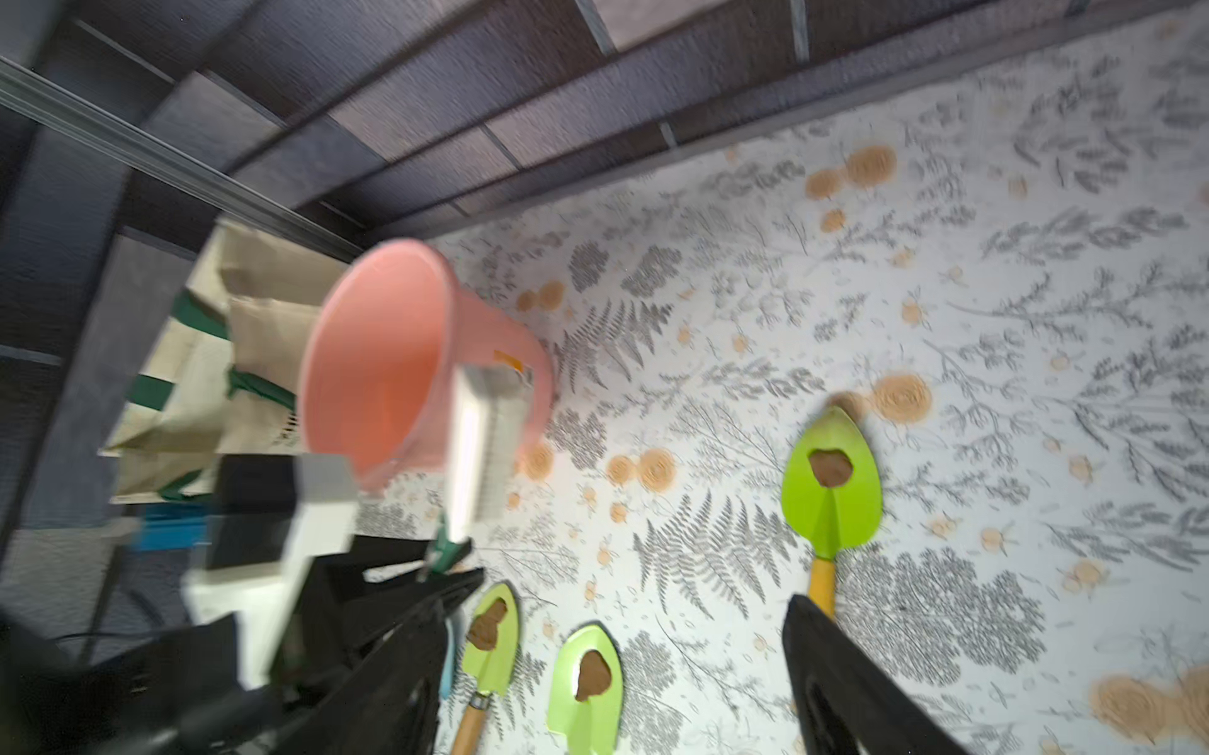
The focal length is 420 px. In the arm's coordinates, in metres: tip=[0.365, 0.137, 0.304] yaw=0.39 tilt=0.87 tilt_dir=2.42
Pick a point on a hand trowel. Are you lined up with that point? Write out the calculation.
Hand trowel: pixel (488, 656)
Going straight down, the gripper lands at: (782, 545)
Error right in the image ≈ -0.307 m
Error up in the image ≈ -0.116 m
Image right, in the arm's axes = (cos(yaw), sin(yaw)) = (cos(0.39), sin(0.39)) = (0.925, 0.380)
Image up, in the arm's axes = (-sin(yaw), cos(yaw)) = (-0.380, 0.925)
Move = error right · image right + error up · image up = -0.307 · (0.925, 0.380) + (-0.116) · (-0.380, 0.925) = (-0.240, -0.224) m
Goal = tip + move = (0.365, 0.137) + (-0.240, -0.224) = (0.125, -0.087) m
Distance to move = √((-0.240)² + (-0.224)²) = 0.328 m
Lined up (within 0.02 m)? 0.328 ≥ 0.02, so no
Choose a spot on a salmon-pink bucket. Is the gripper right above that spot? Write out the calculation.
Salmon-pink bucket: pixel (400, 326)
Going straight down, the gripper lands at: (782, 545)
Error right in the image ≈ -0.355 m
Error up in the image ≈ 0.204 m
Image right, in the arm's axes = (cos(yaw), sin(yaw)) = (cos(0.39), sin(0.39)) = (0.925, 0.380)
Image up, in the arm's axes = (-sin(yaw), cos(yaw)) = (-0.380, 0.925)
Move = error right · image right + error up · image up = -0.355 · (0.925, 0.380) + 0.204 · (-0.380, 0.925) = (-0.406, 0.054) m
Goal = tip + move = (0.365, 0.137) + (-0.406, 0.054) = (-0.041, 0.191) m
Distance to move = √((-0.406)² + 0.054²) = 0.410 m
Lined up (within 0.02 m)? 0.410 ≥ 0.02, so no
